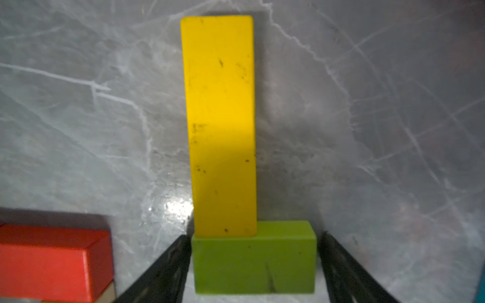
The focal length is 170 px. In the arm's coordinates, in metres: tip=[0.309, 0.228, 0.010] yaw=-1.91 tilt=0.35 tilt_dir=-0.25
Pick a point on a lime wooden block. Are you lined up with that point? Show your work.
Lime wooden block: at (254, 262)
Going straight down, the gripper lands at: (248, 245)
Error right in the image ≈ 0.003 m
Error up in the image ≈ 0.000 m
Image right, in the arm's axes = (cos(yaw), sin(yaw)) = (cos(-1.91), sin(-1.91)) = (-0.333, -0.943)
Image up, in the arm's axes = (-sin(yaw), cos(yaw)) = (0.943, -0.333)
Move = error right × image right + error up × image up = 0.003 × (-0.333, -0.943) + 0.000 × (0.943, -0.333) = (-0.001, -0.003) m
New position = tip + move = (0.309, 0.228) + (-0.001, -0.003) = (0.308, 0.225) m
Length of the move = √((-0.001)² + (-0.003)²) = 0.003 m
Lined up (within 0.02 m)? 0.003 < 0.02, so yes
